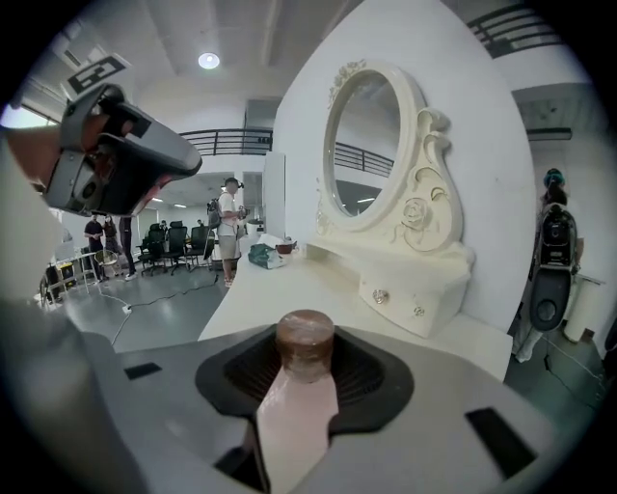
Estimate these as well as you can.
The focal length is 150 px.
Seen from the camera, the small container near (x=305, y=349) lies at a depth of 7.3 centimeters.
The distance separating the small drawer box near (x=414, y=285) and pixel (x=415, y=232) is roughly 14.3 centimeters.
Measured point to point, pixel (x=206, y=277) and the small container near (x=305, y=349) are 291.1 centimeters apart.
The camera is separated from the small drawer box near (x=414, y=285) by 17.7 centimeters.
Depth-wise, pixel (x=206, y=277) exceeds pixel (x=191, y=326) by 125.3 centimeters.
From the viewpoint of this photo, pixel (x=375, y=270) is 24.3 centimeters away.
